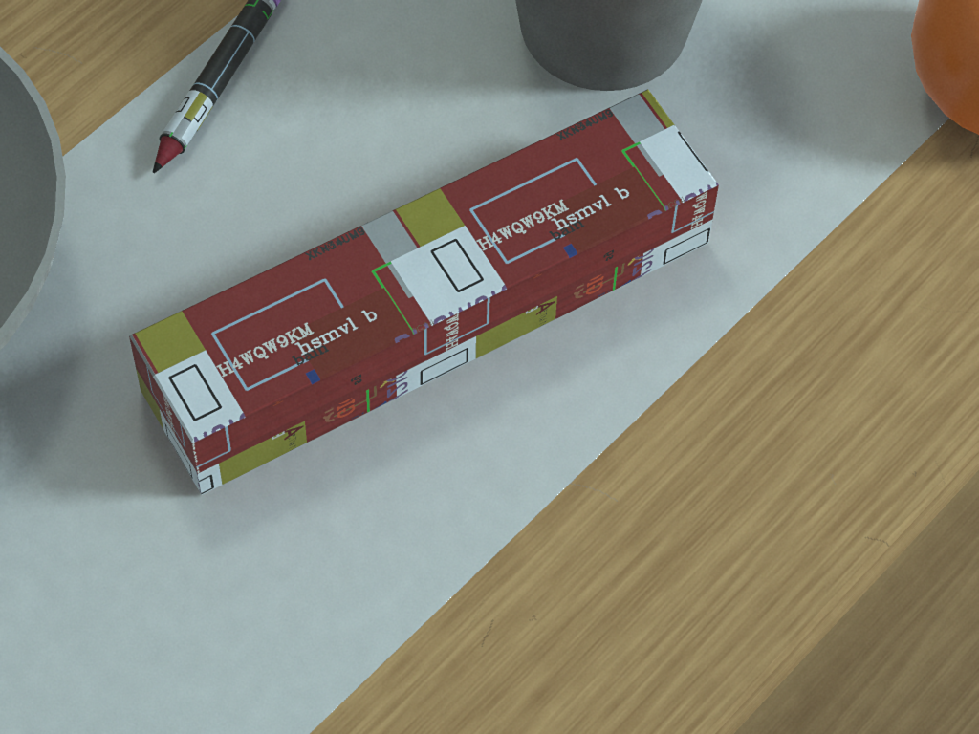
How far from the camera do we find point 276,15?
96.1 cm

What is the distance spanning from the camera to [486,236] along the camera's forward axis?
0.869 metres

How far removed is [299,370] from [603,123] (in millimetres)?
142

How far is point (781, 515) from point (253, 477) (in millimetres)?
178

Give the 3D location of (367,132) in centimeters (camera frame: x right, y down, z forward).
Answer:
(-4.4, -8.5, 93.6)

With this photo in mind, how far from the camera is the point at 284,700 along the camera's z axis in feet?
2.719

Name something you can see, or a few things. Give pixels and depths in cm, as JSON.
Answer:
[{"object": "box", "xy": [423, 290], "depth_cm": 85.8}]

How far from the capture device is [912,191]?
92.8cm

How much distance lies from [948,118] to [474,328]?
0.670 ft

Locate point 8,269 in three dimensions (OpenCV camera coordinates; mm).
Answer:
(-166, -33, 885)

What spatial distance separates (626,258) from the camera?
0.890 meters

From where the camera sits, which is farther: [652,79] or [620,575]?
[652,79]

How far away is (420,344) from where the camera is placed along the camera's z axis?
85.9 cm

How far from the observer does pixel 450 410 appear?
881mm

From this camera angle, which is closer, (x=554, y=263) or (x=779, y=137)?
(x=554, y=263)

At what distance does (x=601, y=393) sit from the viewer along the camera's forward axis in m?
0.886

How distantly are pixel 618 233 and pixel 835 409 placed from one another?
0.319 ft
